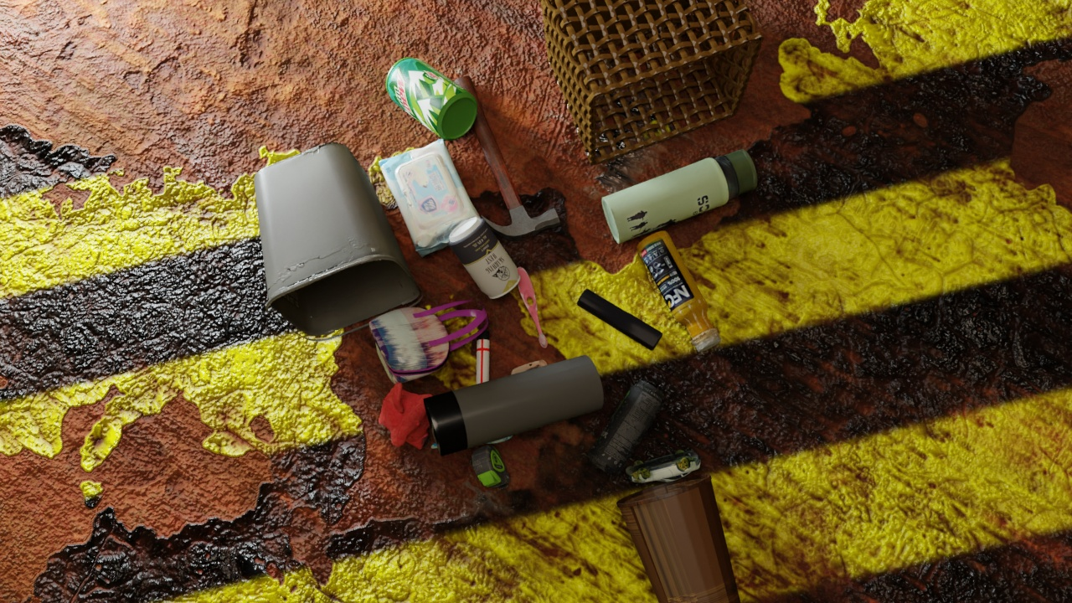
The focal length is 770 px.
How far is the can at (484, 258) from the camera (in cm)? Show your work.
Opposite edges: (460, 222), (509, 292)
Actual size across the line of sight ≈ 12.9 cm
Size in pixels = √((509 − 460)² + (292 − 222)²) = 85 px
Depth = focal length × actual size / size in pixels = 770 × 12.9 / 85 = 116.9 cm
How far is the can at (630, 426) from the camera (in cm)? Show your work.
Opposite edges: (653, 385), (600, 470)
Actual size across the line of sight ≈ 14.3 cm
Size in pixels = √((653 − 600)² + (470 − 385)²) = 100 px
Depth = focal length × actual size / size in pixels = 770 × 14.3 / 100 = 110.1 cm
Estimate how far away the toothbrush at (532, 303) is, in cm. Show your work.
Opposite edges: (518, 267), (545, 347)
Actual size across the line of sight ≈ 13.0 cm
Size in pixels = √((545 − 518)² + (347 − 267)²) = 84 px
Depth = focal length × actual size / size in pixels = 770 × 13.0 / 84 = 119.2 cm
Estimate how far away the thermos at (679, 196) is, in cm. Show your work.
Opposite edges: (607, 222), (754, 166)
Actual size across the line of sight ≈ 24.1 cm
Size in pixels = √((754 − 607)² + (222 − 166)²) = 157 px
Depth = focal length × actual size / size in pixels = 770 × 24.1 / 157 = 118.2 cm
